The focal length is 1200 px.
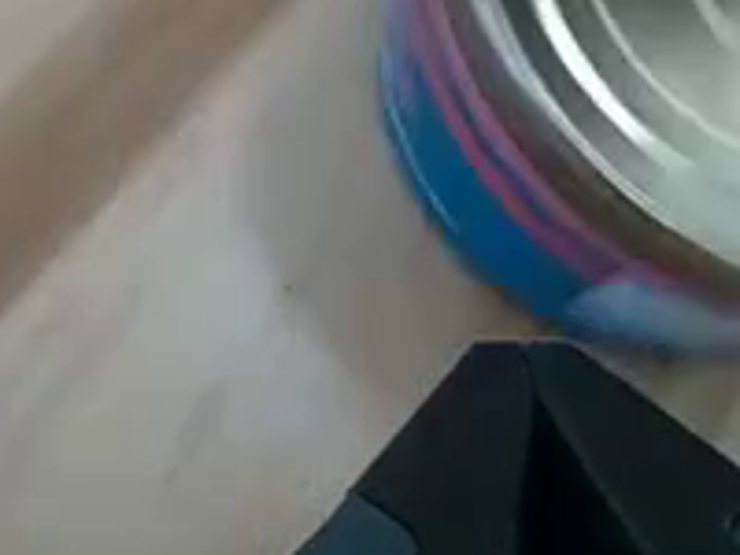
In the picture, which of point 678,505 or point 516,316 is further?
point 516,316

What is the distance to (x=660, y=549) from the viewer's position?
6.8 cm

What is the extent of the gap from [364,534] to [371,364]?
0.08 m

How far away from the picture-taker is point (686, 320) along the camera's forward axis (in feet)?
0.42

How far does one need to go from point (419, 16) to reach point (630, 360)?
55 mm

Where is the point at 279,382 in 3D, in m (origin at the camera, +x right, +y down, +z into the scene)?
(-0.010, 0.012, 0.142)

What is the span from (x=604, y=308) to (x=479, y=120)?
0.03 metres

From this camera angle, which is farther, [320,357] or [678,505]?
[320,357]

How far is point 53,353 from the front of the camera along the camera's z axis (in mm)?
136

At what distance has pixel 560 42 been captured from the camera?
0.369 feet

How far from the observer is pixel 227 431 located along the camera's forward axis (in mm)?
138

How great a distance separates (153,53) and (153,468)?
2.02 inches

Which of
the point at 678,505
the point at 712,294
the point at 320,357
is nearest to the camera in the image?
the point at 678,505

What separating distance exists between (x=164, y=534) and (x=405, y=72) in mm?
58

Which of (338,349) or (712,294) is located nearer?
(712,294)

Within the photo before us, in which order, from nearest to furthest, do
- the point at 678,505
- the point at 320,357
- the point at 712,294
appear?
the point at 678,505, the point at 712,294, the point at 320,357

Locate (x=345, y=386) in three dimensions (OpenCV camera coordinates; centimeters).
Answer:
(-0.3, 1.3, 14.4)

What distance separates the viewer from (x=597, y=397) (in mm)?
92

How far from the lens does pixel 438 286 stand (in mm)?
150

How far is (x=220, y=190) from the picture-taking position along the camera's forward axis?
0.482 ft

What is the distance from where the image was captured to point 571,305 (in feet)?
0.45

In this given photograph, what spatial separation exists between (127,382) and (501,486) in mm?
70

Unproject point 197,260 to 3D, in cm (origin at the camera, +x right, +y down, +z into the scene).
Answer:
(-2.0, -0.2, 14.3)
